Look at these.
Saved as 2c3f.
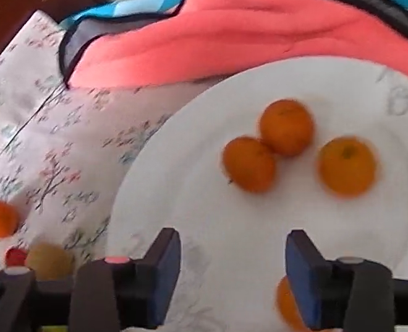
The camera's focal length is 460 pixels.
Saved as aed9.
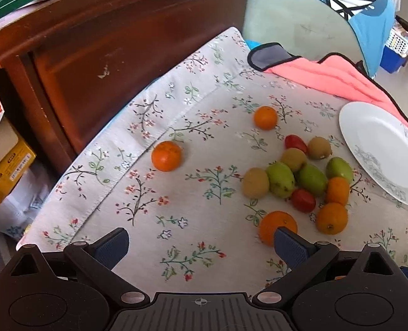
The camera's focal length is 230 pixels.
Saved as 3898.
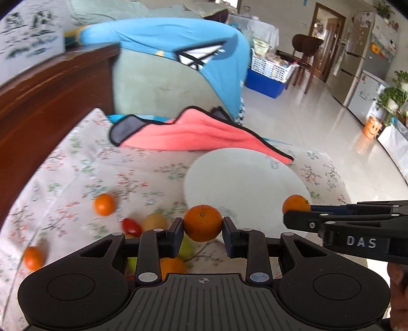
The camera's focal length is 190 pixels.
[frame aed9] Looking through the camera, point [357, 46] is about 14 inches away.
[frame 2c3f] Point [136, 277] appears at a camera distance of 4 inches.
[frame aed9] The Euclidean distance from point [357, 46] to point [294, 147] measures 13 inches.
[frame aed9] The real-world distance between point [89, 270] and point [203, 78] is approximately 12 inches.
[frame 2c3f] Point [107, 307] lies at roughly 3 inches from the camera.
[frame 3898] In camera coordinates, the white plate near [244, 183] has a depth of 12 inches.
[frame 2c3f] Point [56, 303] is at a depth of 3 inches.
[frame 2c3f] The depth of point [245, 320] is 8 inches.
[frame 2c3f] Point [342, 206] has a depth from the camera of 9 inches.
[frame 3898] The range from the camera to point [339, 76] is 90 inches.
